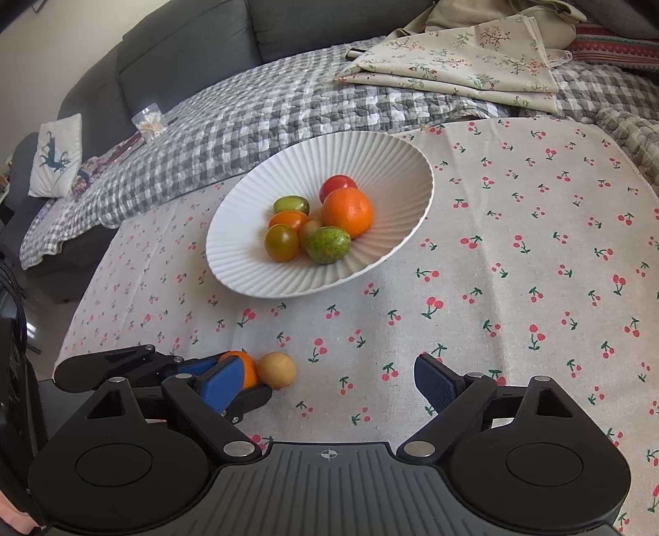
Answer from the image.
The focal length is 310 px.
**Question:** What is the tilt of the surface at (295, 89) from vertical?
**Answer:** 86°.

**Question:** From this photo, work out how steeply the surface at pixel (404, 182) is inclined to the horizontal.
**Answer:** 26°.

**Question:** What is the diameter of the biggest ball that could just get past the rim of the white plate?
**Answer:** 197mm.

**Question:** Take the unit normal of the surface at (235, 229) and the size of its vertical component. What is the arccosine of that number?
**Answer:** 29°.

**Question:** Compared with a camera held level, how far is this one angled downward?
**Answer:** 47°.

